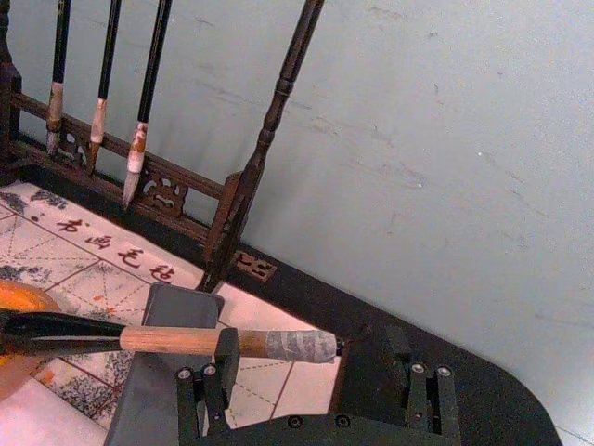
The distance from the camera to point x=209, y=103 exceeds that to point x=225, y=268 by seven centimetres.
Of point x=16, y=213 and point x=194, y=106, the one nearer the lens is point x=16, y=213.
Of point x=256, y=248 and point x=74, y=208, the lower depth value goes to point x=74, y=208.
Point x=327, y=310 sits thirty-nine centimetres from the camera.
